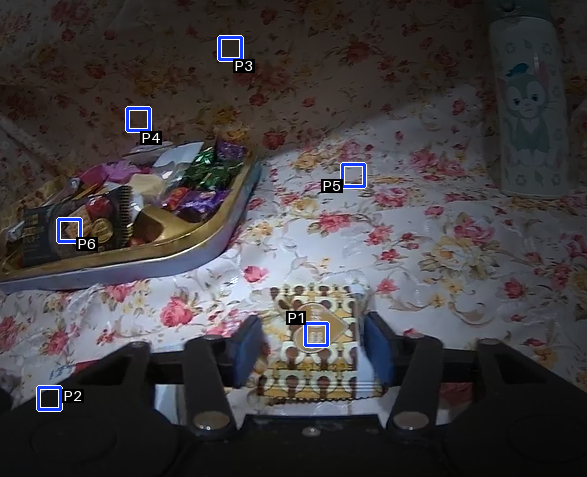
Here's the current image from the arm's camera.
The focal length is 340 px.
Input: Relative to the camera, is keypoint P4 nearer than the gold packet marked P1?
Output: No.
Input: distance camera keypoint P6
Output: It's 9.4 in away.
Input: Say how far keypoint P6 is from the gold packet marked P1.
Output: I get 9.0 in.
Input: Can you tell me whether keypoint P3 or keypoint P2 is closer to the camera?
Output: Keypoint P2.
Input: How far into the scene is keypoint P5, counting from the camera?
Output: It's about 12.3 in away.
